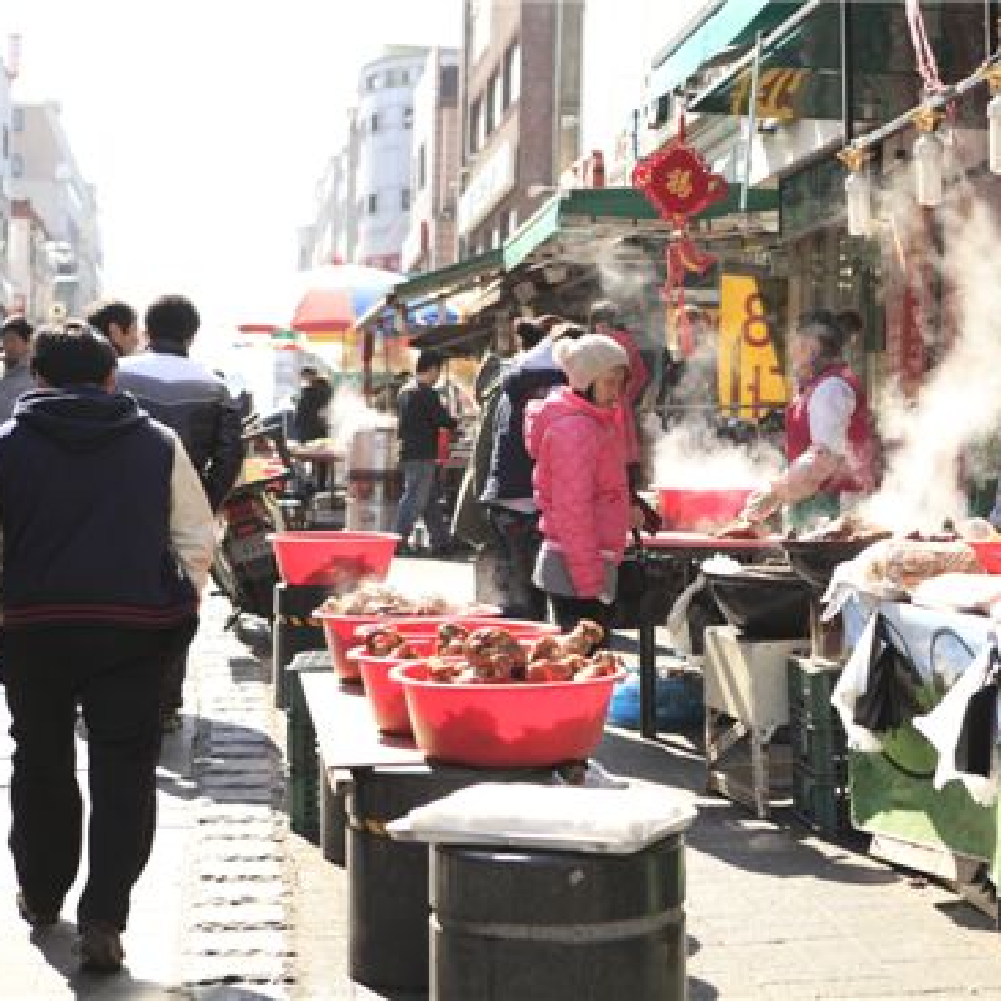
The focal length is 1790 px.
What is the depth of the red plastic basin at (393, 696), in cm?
512.3
